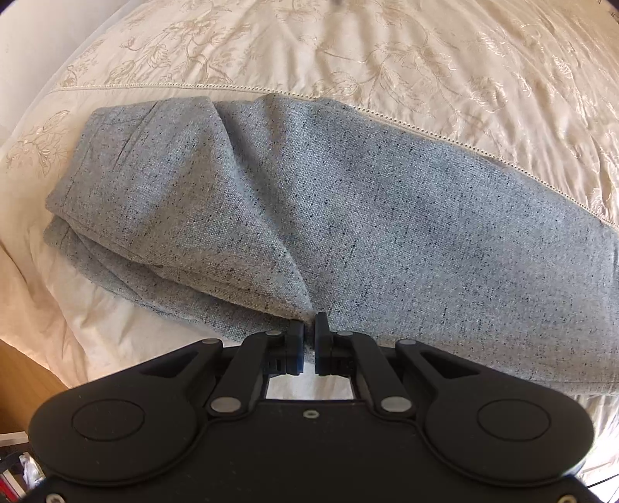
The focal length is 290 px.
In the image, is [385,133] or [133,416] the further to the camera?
[385,133]

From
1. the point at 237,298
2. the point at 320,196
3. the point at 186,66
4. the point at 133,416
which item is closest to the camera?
the point at 133,416

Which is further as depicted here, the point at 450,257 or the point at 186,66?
the point at 186,66

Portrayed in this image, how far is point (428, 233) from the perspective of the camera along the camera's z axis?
0.184m

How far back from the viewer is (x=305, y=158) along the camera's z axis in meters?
0.192

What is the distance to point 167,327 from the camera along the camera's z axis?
20.2cm

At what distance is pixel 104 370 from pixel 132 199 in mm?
157

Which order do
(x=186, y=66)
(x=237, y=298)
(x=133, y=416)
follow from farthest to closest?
(x=186, y=66) > (x=237, y=298) > (x=133, y=416)

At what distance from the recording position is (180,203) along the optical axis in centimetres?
18.6

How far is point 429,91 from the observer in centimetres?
25.8

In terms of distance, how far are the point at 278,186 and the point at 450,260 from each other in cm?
12.7

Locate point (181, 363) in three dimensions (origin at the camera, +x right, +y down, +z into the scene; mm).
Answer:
(-42, 35, 79)

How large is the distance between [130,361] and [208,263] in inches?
4.98

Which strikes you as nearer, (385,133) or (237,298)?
(237,298)

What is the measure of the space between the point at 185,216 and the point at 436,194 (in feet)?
0.564

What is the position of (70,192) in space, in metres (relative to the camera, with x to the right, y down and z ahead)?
(-0.238, -0.059, 0.204)

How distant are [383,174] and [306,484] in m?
0.184

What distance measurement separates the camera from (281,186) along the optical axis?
191 mm

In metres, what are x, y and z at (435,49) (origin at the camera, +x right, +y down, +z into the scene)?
(0.157, -0.261, 0.276)

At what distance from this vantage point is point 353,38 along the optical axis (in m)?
0.283

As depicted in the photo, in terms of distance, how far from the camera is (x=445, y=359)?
8.1cm

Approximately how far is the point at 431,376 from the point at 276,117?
19.6 cm

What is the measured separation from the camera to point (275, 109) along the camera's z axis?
19.9 centimetres
